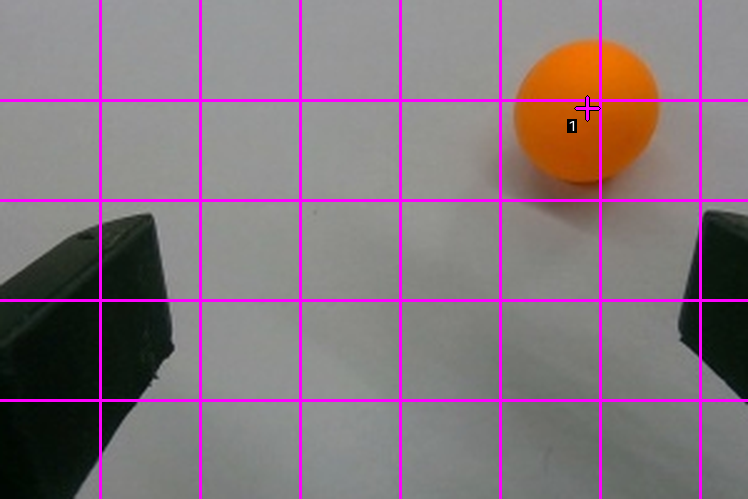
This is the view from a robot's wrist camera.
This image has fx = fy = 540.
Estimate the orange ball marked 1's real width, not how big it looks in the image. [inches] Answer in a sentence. A gripper closing on the orange ball marked 1 needs an opening of about 1.5in.
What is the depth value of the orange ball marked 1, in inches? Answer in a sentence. The orange ball marked 1 has a depth from the camera of 5.8in.
